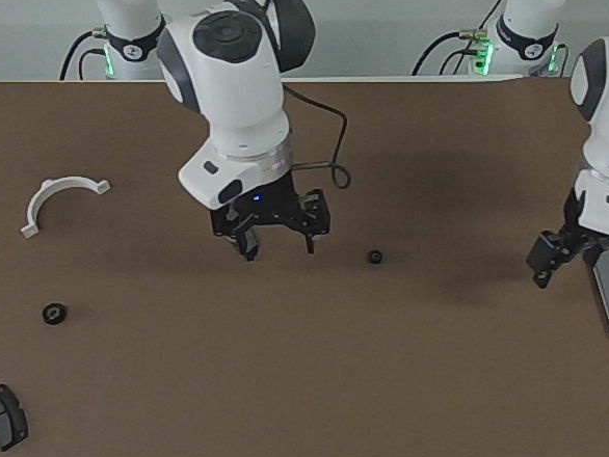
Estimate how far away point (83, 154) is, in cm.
112.9
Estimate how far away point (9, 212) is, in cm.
105.0
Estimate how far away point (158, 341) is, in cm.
92.5
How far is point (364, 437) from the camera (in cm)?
84.8
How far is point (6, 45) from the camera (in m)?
1.927
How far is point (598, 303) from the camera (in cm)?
96.5
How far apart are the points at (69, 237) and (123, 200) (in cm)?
10.3
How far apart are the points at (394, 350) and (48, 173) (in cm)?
65.8
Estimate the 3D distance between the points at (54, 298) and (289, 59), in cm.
53.3
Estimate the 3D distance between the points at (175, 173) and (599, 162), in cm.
69.5
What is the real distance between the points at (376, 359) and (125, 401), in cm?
35.2
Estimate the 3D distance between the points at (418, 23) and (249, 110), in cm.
141.3
